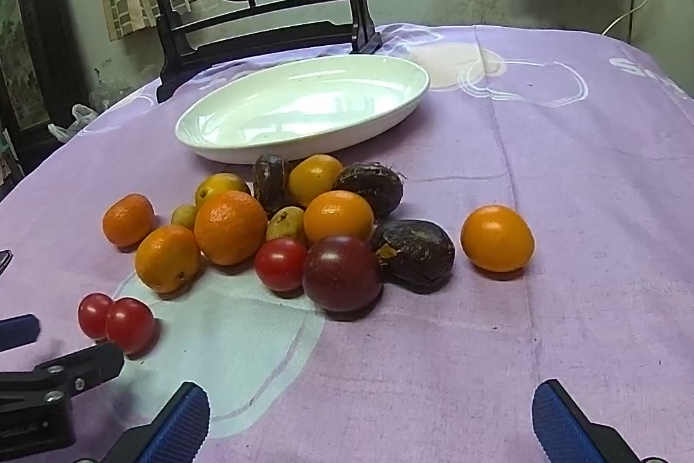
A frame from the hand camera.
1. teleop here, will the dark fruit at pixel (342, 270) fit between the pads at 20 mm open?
No.
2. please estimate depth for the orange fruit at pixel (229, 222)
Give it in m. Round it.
0.22 m.
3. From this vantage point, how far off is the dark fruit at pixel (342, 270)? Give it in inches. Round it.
7 in.
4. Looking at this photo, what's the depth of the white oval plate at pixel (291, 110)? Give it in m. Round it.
0.40 m.
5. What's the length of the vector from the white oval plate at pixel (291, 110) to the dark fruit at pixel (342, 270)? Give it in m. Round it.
0.29 m.
